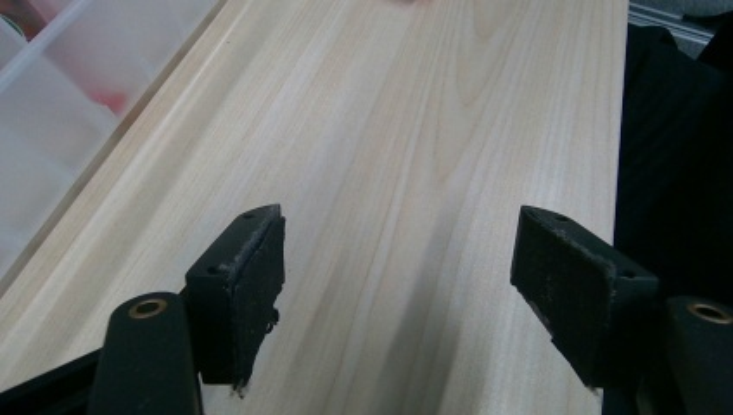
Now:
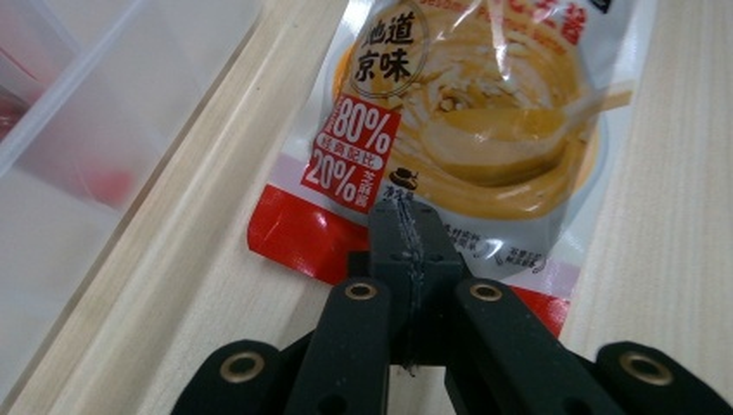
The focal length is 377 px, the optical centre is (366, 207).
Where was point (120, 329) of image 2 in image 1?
[114, 206]
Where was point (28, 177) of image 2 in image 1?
[57, 62]
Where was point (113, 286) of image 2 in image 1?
[110, 177]
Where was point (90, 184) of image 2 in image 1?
[97, 86]
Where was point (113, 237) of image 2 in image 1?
[111, 143]
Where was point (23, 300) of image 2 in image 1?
[47, 160]
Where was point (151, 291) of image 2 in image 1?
[139, 181]
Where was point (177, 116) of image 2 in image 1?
[162, 55]
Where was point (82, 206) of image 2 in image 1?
[90, 102]
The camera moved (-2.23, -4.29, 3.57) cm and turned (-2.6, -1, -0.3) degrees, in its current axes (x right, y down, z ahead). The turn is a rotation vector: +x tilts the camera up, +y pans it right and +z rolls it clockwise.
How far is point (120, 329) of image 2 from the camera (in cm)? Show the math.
In image 1: (114, 206)
Lens distortion: small
With the camera's turn undone = (114, 206) rotated by (2.6, 1, 0.3) degrees = (123, 188)
Shift in y = 188 - 329 = -141 px
Pixels from centre = 188 - 207 = -19 px
Depth = (focal length * move down - pixels from centre * move ahead) / shift = (377 * (-4.29) - (-19) * 3.57) / (-141) = (-1617.33 - (-67.83)) / (-141) = -1549.5 / (-141) = 11.0 cm
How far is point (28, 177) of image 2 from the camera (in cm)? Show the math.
In image 1: (57, 62)
Lens distortion: small
With the camera's turn undone = (57, 62) rotated by (2.6, 1, 0.3) degrees = (63, 43)
Shift in y = 43 - 177 = -134 px
Pixels from centre = 43 - 207 = -164 px
Depth = (focal length * move down - pixels from centre * move ahead) / shift = (377 * (-4.29) - (-164) * 3.57) / (-134) = (-1617.33 - (-585.48)) / (-134) = -1031.85 / (-134) = 7.7 cm
